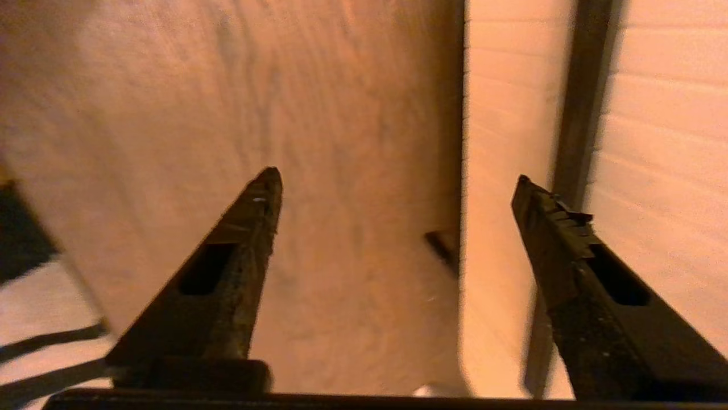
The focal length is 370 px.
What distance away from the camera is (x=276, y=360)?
0.574 metres

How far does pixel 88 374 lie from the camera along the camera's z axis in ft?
1.584

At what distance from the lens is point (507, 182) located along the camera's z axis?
1.013 ft

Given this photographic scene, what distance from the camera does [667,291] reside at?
18.9 cm

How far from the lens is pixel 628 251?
0.206 metres
